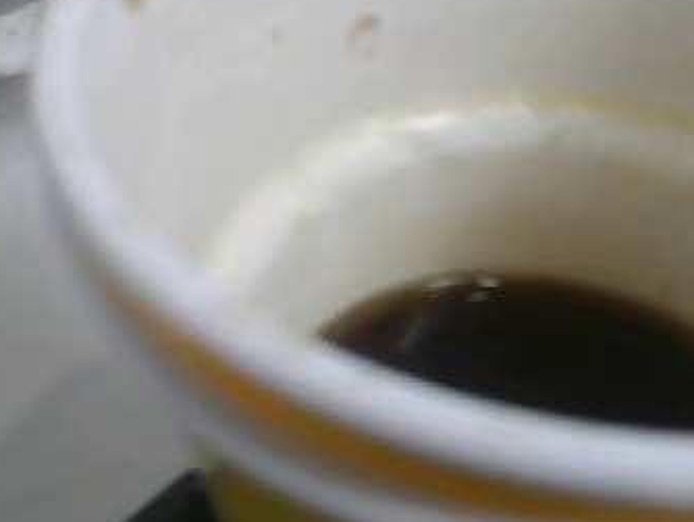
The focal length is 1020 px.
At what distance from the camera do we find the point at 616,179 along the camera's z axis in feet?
0.351

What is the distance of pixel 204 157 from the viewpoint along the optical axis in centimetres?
8.9

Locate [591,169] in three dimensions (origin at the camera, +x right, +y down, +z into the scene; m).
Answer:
(0.026, -0.010, 0.107)

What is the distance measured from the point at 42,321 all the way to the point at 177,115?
0.281 feet

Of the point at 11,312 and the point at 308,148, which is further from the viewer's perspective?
the point at 11,312

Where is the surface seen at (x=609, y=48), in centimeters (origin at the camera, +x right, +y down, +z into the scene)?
(2.6, -2.1, 10.1)

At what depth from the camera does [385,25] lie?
0.096 meters

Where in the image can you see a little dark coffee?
[555,352]

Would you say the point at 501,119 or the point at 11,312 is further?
the point at 11,312

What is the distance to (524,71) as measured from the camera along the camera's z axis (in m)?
0.103

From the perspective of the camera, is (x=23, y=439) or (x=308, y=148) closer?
(x=308, y=148)

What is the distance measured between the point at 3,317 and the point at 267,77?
8.6 centimetres

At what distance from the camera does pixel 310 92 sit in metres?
0.096

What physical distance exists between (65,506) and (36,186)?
0.070 meters

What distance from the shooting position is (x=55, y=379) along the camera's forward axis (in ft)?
0.499

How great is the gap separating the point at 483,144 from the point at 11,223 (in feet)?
0.331

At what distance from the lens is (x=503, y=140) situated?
0.107 metres

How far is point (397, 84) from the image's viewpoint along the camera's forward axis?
0.101m
